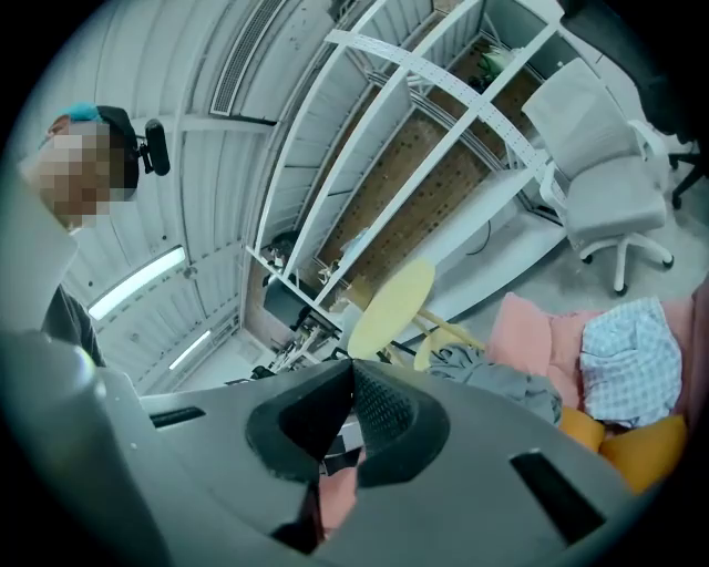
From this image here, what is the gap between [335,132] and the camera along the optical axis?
123.6 centimetres

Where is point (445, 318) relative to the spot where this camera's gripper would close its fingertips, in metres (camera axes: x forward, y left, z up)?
(1.085, -0.715, -0.238)

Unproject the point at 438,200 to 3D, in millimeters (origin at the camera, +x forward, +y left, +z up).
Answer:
(1359, -764, 731)

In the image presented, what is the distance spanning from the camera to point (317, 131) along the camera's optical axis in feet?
3.437

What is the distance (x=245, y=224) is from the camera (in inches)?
88.59

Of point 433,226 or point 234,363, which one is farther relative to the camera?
point 234,363

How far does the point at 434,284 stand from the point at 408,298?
1173mm

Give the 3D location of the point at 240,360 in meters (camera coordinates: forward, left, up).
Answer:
(4.427, 3.578, -2.516)

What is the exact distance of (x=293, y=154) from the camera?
104.2 centimetres

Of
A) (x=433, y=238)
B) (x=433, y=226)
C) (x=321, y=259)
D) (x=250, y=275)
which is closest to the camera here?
(x=433, y=238)

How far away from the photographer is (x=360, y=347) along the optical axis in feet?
2.370

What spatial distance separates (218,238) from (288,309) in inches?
63.78

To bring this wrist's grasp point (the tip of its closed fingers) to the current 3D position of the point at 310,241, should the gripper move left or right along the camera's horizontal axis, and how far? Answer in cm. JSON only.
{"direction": "left", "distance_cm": 41.4}

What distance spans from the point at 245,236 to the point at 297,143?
1.992m

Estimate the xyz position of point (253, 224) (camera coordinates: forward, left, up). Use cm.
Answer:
(227.2, 154.6, 86.6)

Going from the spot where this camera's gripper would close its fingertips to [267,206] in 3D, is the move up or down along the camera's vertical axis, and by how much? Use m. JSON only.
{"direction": "up", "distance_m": 0.689}

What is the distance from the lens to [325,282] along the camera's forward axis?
169.6 cm

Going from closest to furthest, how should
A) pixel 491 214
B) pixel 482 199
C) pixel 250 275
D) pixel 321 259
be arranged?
pixel 491 214, pixel 482 199, pixel 321 259, pixel 250 275

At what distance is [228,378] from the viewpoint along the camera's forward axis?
400.3 centimetres

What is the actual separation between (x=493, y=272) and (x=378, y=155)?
134.5 cm

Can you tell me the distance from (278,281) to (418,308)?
6.804 feet

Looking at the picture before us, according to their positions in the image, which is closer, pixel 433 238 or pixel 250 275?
pixel 433 238

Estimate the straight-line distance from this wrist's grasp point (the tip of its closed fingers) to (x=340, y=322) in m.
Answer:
1.669

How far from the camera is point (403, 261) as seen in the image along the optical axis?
1715 mm

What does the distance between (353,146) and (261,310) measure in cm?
400.0

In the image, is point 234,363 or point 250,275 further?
point 234,363

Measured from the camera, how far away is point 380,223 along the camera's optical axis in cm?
103.7
